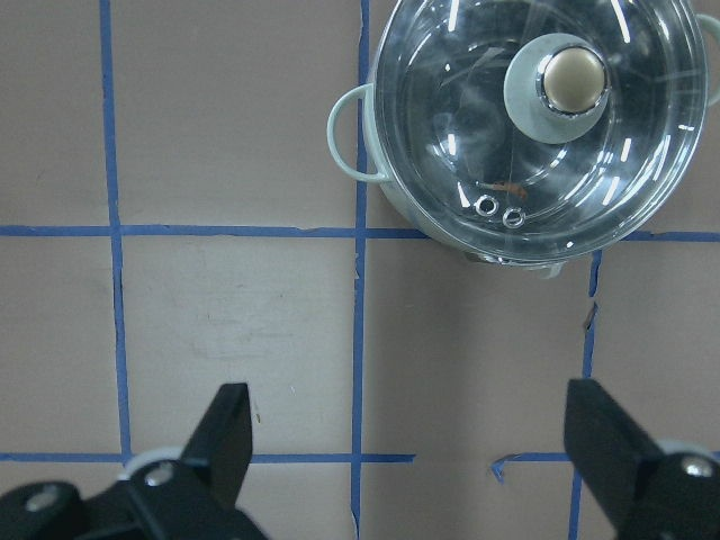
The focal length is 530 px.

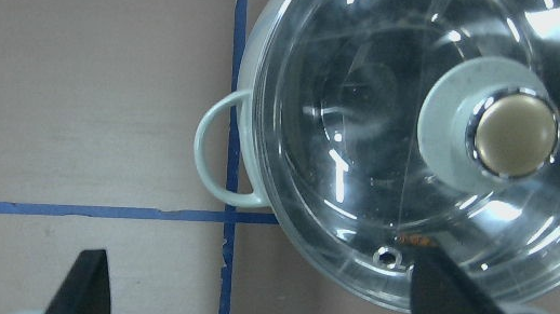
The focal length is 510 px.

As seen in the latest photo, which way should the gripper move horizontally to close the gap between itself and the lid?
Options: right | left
right
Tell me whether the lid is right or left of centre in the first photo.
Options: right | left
right
